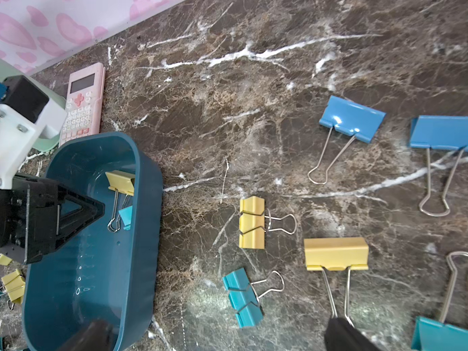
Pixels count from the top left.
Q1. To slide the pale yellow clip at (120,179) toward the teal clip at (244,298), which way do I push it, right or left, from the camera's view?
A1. right

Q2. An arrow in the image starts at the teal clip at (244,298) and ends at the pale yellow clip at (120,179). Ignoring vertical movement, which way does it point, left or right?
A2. left

